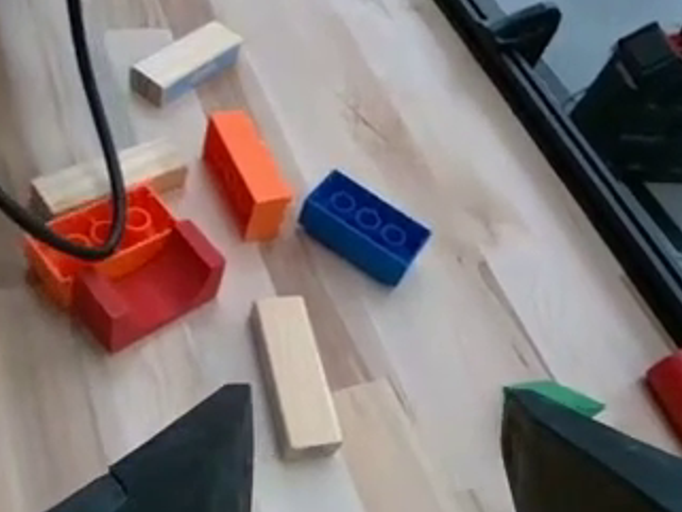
In this picture, how far from the camera is the surface at <198, 328>?
=> Estimated at 0.321 metres.
State how much farther from the camera the surface at <455, 245> is than the surface at <147, 226>.
=> It's 0.086 metres deeper.
Is the distance from the camera to the surface at <574, 175> smaller than the distance from the camera to the surface at <37, 510>? Return a boolean.
=> false
Identify the one closer to the camera: the surface at <98, 466> or the surface at <151, 173>.
=> The surface at <98, 466> is closer to the camera.
Please compute the straight-line distance between the surface at <198, 328> and the surface at <98, 466>.
=> I'd say 0.079 metres.
need distance the surface at <151, 173> to the surface at <455, 245>
=> Around 0.175 metres, point to point.
